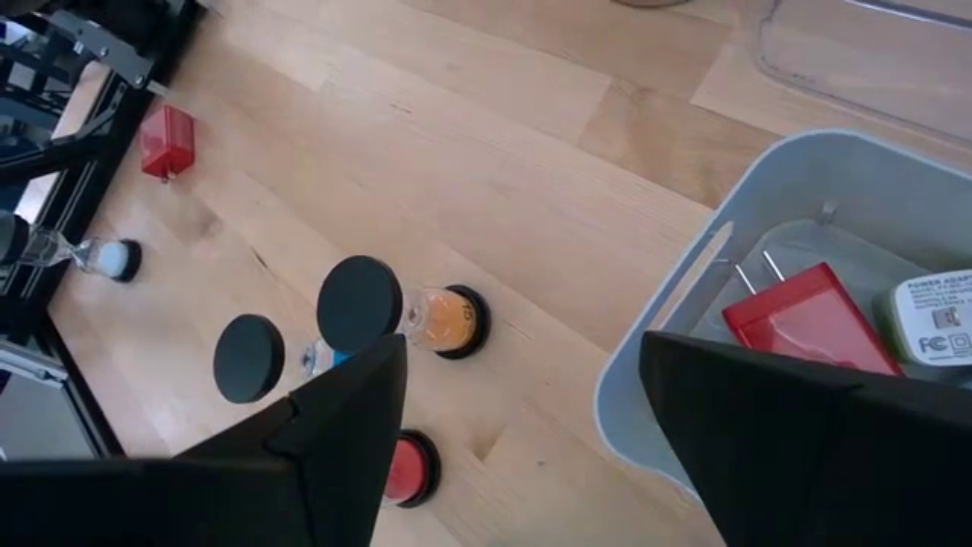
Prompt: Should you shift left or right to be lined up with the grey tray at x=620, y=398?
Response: Right.

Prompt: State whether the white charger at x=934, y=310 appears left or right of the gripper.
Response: Right.

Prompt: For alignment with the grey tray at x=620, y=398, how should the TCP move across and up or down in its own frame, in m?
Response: 0.044 m right, then 0.061 m down.

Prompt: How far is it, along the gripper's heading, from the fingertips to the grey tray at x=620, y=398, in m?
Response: 0.071 m.

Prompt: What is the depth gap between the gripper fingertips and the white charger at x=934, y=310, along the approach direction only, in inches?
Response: 2.5 in.

